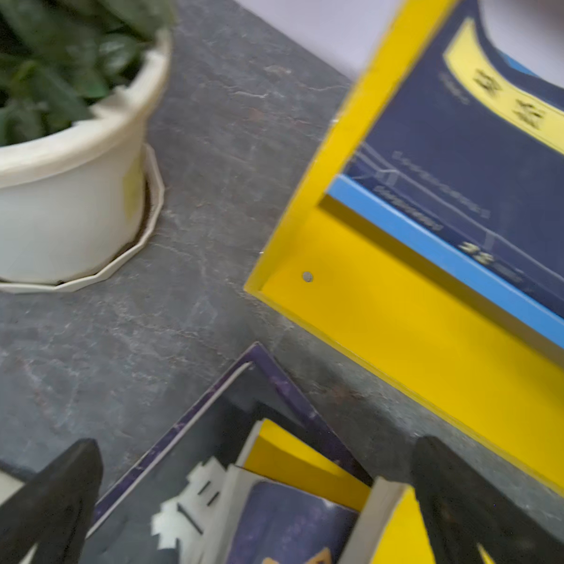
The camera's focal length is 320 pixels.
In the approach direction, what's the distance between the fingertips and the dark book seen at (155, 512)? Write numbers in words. four centimetres
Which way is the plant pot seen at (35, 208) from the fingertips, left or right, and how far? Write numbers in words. left: ten centimetres
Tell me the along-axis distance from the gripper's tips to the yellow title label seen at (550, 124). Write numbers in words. thirteen centimetres
